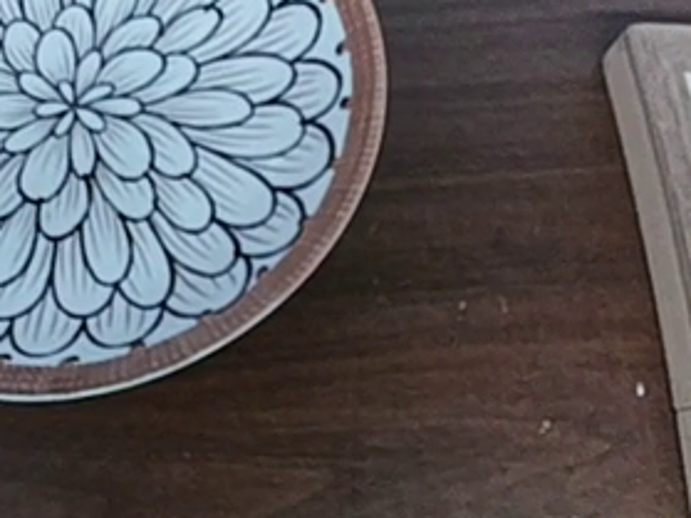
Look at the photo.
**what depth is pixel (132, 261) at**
26.1 centimeters

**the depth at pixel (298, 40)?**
28.1 centimeters

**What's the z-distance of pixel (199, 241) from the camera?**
26.4 centimeters

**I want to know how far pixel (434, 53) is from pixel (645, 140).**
8.5 centimeters

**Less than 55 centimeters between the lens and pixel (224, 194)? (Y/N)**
Y

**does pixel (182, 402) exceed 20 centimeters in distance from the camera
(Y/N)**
Y

